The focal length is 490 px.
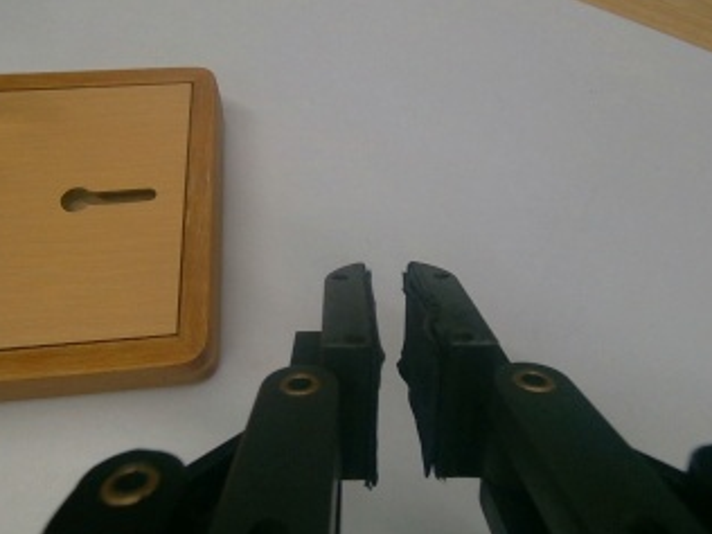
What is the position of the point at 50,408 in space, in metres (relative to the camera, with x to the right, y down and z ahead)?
(-0.092, 0.043, 0.145)

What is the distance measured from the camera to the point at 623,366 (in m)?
0.168

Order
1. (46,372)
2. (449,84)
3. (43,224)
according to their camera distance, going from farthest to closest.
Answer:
(449,84) → (43,224) → (46,372)

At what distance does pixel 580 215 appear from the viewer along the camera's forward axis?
19.7 centimetres

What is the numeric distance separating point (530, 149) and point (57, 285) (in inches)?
7.33

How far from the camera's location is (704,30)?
275 millimetres

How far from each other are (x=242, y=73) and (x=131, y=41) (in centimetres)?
5.6

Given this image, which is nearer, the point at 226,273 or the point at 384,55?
the point at 226,273

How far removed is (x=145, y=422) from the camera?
0.146 m

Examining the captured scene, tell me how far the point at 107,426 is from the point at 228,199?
3.51 inches

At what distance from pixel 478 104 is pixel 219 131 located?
0.116 meters

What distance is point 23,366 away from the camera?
13.1cm

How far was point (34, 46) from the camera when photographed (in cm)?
21.8

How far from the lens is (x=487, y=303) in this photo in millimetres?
175

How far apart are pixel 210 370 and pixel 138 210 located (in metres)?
0.057

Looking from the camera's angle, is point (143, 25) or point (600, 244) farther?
point (143, 25)

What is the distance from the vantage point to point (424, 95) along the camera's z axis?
22.3cm

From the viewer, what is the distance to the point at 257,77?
8.65 inches

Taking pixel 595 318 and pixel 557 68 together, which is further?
pixel 557 68

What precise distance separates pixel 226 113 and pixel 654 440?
0.199m

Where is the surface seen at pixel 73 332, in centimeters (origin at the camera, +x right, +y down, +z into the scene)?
(-8.0, 1.9, 13.6)

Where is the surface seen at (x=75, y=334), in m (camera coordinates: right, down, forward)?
(-0.079, 0.019, 0.136)

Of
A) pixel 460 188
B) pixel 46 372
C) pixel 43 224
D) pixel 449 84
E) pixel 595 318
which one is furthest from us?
pixel 449 84
